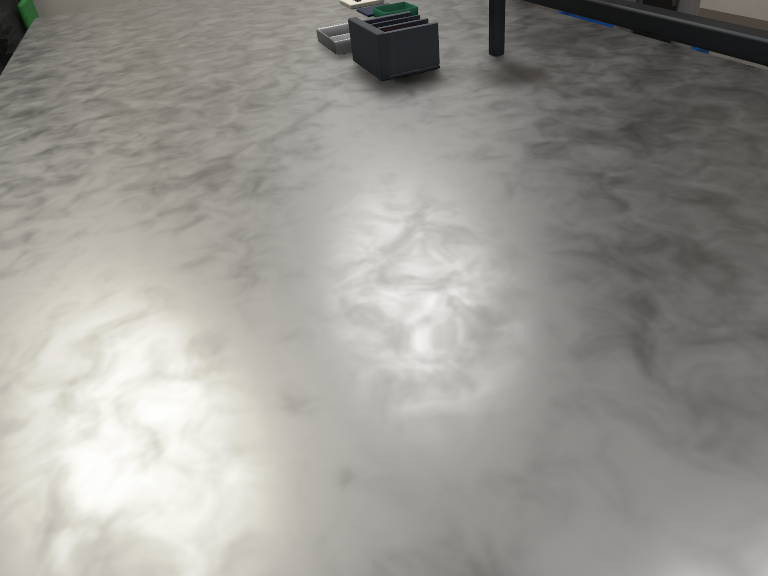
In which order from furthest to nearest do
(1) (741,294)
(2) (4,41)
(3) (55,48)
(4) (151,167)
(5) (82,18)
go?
(2) (4,41), (5) (82,18), (3) (55,48), (4) (151,167), (1) (741,294)

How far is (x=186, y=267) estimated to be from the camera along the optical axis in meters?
0.686

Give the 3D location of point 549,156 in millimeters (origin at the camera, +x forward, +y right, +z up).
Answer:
(826, 235, 186)

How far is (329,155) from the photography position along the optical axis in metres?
0.906

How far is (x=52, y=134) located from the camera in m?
1.119

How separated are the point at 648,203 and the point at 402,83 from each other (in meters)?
0.617

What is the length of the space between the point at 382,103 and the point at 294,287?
565mm

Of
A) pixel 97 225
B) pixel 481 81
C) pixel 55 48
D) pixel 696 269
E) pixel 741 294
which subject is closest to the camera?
pixel 741 294

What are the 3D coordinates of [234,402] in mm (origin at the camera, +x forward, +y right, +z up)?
(502, -129, -99)

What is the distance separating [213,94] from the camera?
1222mm

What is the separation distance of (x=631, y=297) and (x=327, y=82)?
33.78 inches

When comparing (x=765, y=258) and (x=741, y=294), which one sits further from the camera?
(x=765, y=258)

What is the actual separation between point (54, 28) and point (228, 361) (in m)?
2.028

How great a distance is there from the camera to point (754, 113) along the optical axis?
873 millimetres

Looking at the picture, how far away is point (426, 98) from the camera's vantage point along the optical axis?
1071 mm

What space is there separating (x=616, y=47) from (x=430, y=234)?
79.5 cm

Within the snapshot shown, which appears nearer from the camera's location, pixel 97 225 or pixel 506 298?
pixel 506 298

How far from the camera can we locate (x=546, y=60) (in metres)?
1.181

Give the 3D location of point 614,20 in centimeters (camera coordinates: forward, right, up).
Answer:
(132.6, 52.5, 60.9)

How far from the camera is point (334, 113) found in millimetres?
1056

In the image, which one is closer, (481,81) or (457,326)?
(457,326)

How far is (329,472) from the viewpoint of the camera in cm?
43.5

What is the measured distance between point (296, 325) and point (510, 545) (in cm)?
29.3
